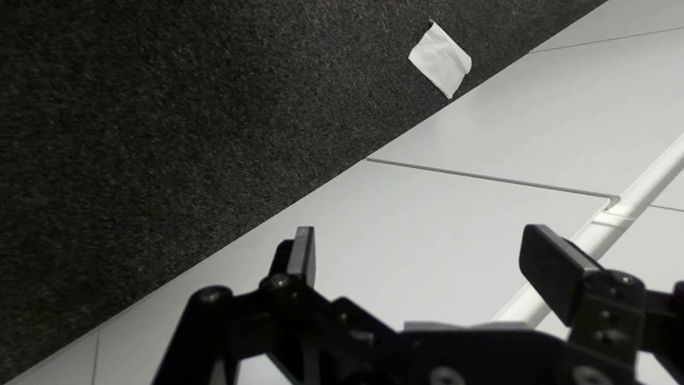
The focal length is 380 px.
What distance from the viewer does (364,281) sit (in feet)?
1.63

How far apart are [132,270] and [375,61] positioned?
752 millimetres

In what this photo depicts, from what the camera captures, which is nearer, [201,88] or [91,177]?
[91,177]

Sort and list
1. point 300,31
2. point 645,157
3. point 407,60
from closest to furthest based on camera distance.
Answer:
point 645,157 → point 300,31 → point 407,60

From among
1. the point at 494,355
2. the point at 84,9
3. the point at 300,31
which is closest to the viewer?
the point at 494,355

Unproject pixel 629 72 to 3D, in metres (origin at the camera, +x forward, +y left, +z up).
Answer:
(0.685, -0.518, 0.216)

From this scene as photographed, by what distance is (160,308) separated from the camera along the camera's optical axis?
2.301ft

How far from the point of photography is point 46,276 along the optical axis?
708mm

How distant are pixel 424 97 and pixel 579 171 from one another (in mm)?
648

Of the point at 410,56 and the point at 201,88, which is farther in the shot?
the point at 410,56

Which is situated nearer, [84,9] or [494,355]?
[494,355]

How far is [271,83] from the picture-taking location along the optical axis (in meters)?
0.86

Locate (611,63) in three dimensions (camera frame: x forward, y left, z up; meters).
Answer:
(0.757, -0.537, 0.257)

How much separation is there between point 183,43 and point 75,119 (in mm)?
246

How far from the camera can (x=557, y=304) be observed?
13.6 centimetres

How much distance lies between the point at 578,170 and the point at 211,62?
69.4 cm

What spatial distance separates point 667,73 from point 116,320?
1.08 m

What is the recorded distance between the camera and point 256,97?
846mm

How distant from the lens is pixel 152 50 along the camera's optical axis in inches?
28.85

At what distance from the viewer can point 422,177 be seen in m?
0.67

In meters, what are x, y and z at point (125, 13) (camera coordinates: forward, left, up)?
(0.702, 0.404, 0.333)

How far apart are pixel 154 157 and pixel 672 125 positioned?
0.85 m

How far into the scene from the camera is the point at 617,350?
0.267ft
